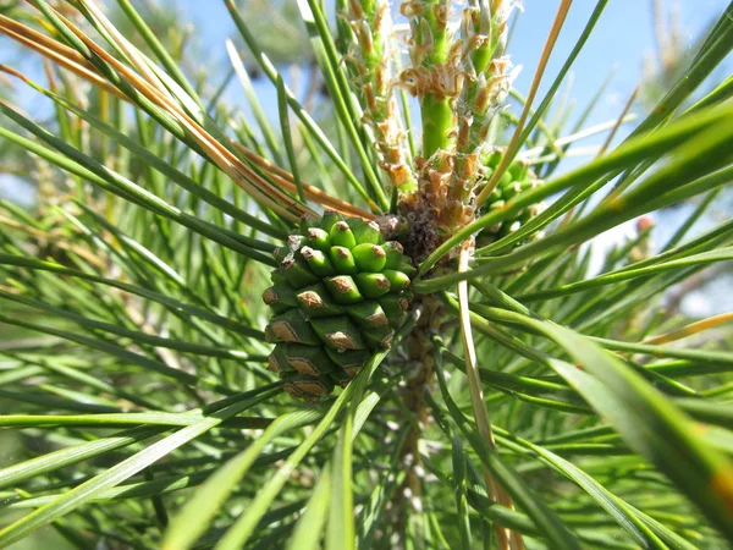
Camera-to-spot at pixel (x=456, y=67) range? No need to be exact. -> Estimated at 135 mm.
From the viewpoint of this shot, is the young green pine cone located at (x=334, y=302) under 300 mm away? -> Yes
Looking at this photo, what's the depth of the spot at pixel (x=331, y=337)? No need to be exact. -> Somewhere near 134 mm.
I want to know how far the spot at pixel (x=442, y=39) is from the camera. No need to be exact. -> Looks like 137 mm.
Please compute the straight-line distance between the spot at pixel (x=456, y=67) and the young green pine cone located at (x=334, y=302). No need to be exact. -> Straight line: 45 mm.
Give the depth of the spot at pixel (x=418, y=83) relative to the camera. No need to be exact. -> Roughly 139 mm.
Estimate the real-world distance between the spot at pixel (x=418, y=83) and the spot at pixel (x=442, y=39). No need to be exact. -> Somewhere around 8 mm.
